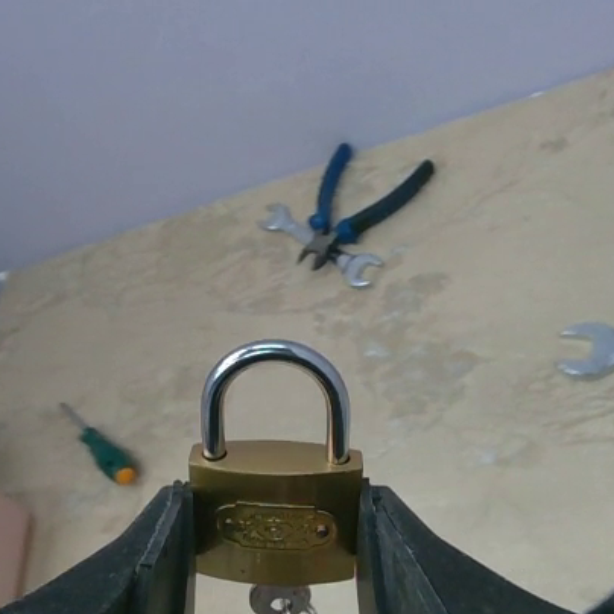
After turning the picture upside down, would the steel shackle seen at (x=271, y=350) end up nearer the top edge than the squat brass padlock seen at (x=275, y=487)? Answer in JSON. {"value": "no"}
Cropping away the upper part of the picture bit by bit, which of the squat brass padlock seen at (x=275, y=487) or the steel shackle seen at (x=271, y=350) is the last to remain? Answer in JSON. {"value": "the squat brass padlock"}
